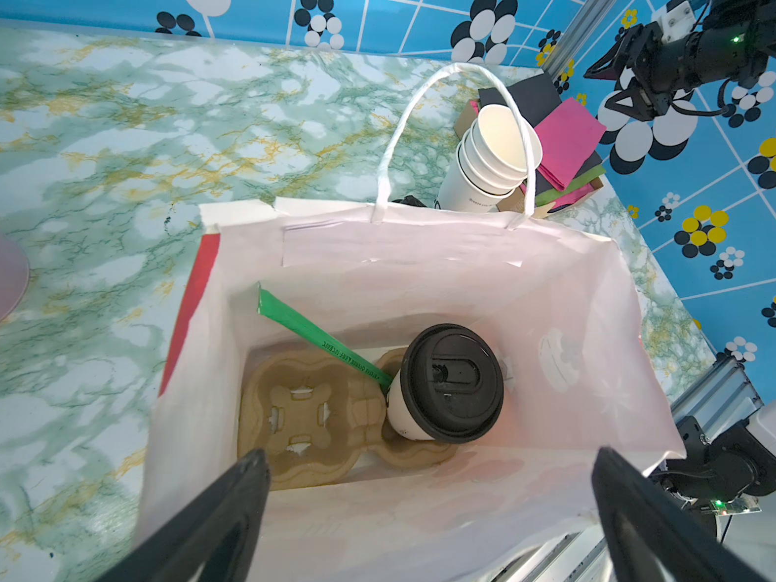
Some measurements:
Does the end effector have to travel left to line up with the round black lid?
no

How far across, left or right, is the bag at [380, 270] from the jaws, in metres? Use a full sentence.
The left/right displacement of the bag relative to the tool tip is 0.026 meters to the left.

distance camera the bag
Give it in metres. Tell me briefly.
The bag appears at a camera distance of 0.196 meters.

